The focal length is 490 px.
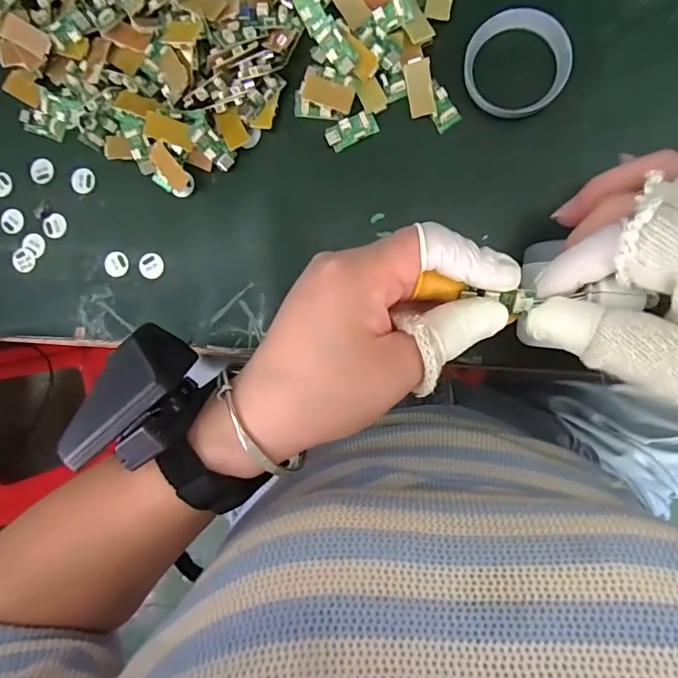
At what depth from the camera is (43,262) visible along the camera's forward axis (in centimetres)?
34.7

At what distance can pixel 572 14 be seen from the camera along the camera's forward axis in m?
0.286

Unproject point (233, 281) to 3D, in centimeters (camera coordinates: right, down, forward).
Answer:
(-6.9, -3.7, 31.9)

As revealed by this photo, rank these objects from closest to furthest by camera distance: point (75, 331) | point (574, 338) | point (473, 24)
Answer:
point (574, 338) → point (473, 24) → point (75, 331)

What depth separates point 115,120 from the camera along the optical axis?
12.95 inches

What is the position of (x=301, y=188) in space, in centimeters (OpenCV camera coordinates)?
(-2.4, -9.7, 31.3)

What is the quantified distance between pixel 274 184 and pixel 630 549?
27.0 cm

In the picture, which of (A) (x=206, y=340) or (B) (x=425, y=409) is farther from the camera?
(B) (x=425, y=409)

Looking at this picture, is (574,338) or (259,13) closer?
(574,338)

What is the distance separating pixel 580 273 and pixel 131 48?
1.015ft

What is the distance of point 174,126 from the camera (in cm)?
31.0

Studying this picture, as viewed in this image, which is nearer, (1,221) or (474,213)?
(474,213)

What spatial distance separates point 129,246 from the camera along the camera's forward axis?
0.334m

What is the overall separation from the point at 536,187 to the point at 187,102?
22.2 cm

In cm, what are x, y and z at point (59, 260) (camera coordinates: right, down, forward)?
(-19.7, -5.5, 34.4)

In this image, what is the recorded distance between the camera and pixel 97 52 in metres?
0.327

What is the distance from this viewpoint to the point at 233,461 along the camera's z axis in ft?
0.695

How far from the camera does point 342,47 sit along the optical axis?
0.296 m

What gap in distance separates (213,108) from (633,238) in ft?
0.834

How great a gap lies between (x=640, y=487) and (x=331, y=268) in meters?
0.391

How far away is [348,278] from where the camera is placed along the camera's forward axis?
19.3cm

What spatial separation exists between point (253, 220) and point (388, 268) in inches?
6.05

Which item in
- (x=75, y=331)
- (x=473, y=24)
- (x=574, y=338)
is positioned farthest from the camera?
(x=75, y=331)
